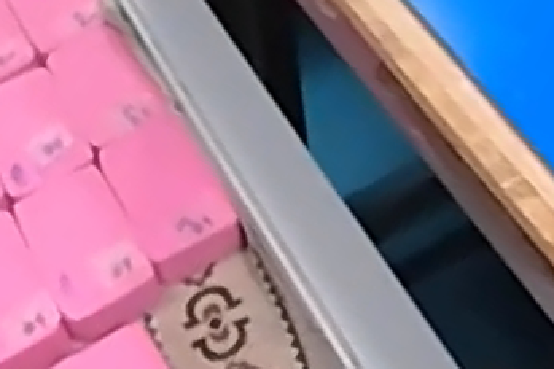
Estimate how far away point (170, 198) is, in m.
0.47
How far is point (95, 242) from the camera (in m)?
0.46
